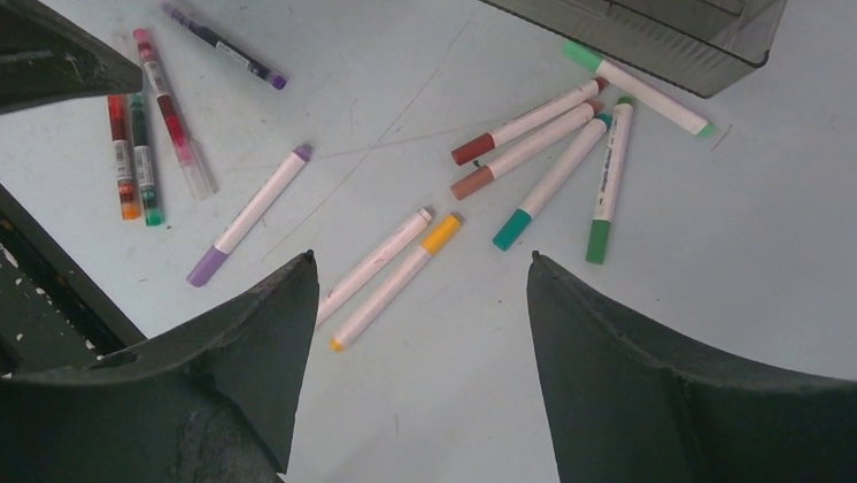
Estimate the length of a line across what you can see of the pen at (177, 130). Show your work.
True size: about 14.1 cm
Opposite edges: (134, 29), (205, 197)
Size in the image = sqrt((205 - 134)^2 + (197 - 29)^2) = 182 px
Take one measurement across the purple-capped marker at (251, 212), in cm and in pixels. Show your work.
True size: about 12.7 cm
Opposite edges: (192, 285), (308, 145)
Size in the image = sqrt((308 - 192)^2 + (285 - 145)^2) = 182 px
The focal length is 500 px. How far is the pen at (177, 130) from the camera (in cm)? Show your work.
Distance = focal length * true size / size in the image = 500 * 14.1 / 182 = 38.7 cm
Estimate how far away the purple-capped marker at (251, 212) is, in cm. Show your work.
Distance = focal length * true size / size in the image = 500 * 12.7 / 182 = 34.9 cm
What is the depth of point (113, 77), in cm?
22.1
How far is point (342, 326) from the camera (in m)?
0.34
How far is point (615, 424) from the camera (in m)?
0.08
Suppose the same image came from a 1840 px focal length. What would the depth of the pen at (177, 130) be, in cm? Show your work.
Distance = focal length * true size / size in the image = 1840 * 14.1 / 182 = 142.5 cm
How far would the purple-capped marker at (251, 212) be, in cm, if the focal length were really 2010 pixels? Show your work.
Distance = focal length * true size / size in the image = 2010 * 12.7 / 182 = 140.3 cm
